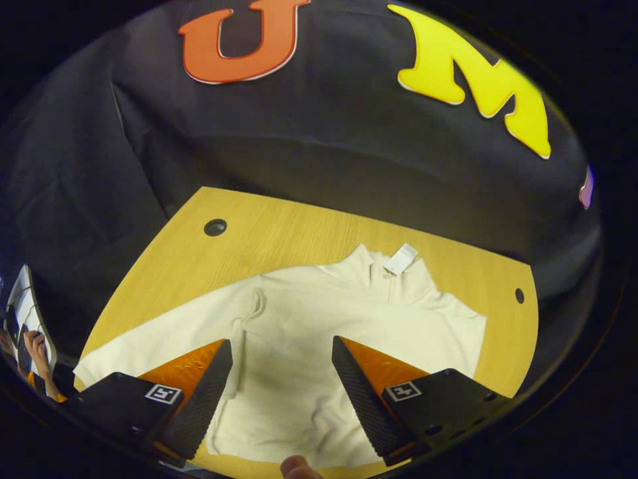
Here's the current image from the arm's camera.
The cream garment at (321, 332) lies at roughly 0.317 m from the camera.
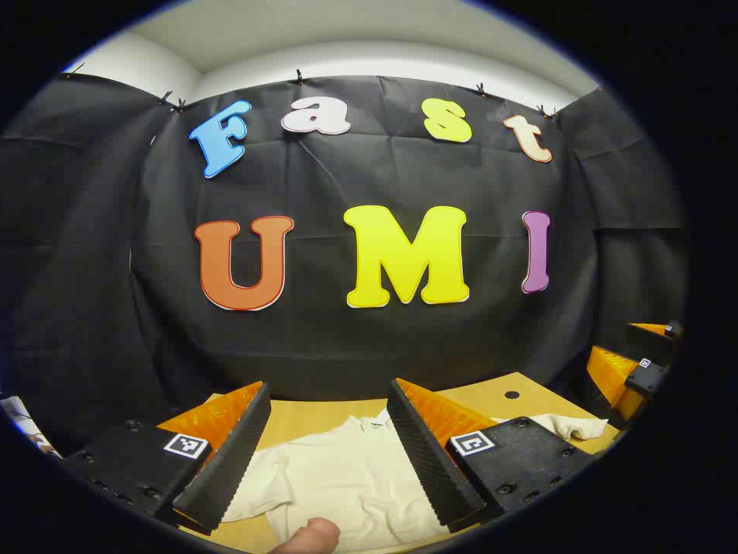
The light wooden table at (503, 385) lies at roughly 0.666 m from the camera.
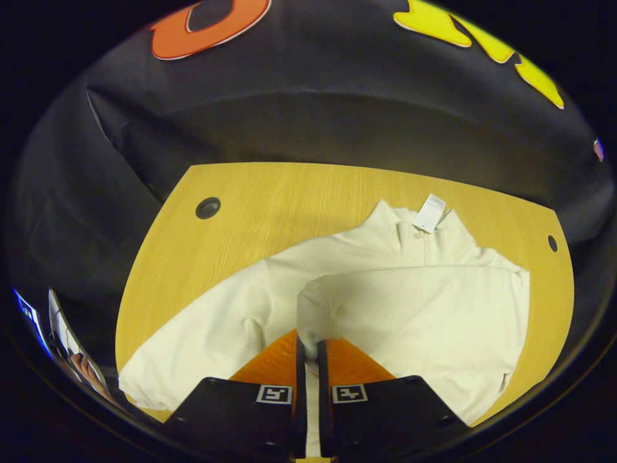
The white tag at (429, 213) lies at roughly 0.330 m from the camera.
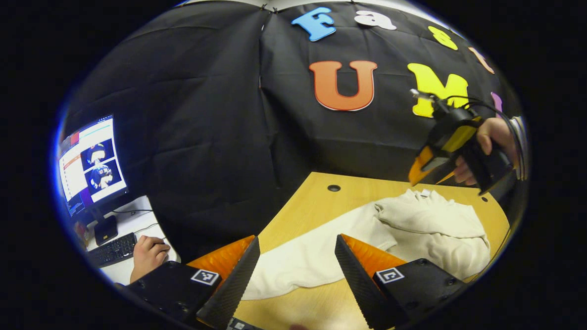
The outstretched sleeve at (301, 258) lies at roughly 0.284 m from the camera.
